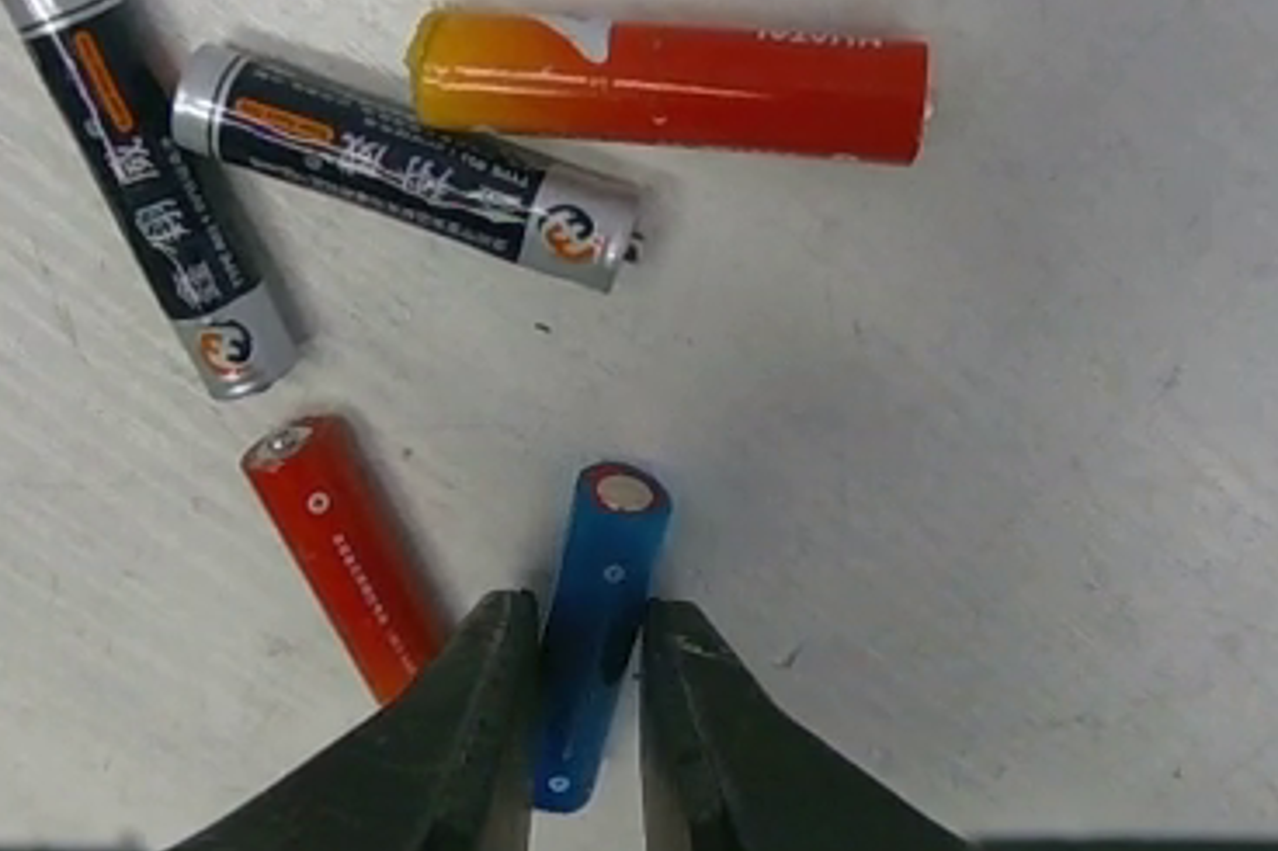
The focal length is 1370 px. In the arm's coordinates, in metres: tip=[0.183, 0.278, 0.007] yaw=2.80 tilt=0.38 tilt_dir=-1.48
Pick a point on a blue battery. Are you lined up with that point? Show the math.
Blue battery: at (623, 508)
Spot straight below the gripper: (584, 626)
Gap right in the image ~ 0.004 m
Gap up in the image ~ 0.016 m
Image right, in the arm's axes = (cos(yaw), sin(yaw)) = (cos(2.80), sin(2.80)) = (-0.942, 0.335)
Image up, in the arm's axes = (-sin(yaw), cos(yaw)) = (-0.335, -0.942)
Move = gap right * image right + gap up * image up = 0.004 * (-0.942, 0.335) + 0.016 * (-0.335, -0.942) = (-0.009, -0.014) m
Target = tip + move = (0.183, 0.278) + (-0.009, -0.014) = (0.174, 0.264) m
Length of the move = sqrt((-0.009)**2 + (-0.014)**2) = 0.017 m
Lined up (within 0.02 m)? 0.017 < 0.02, so yes
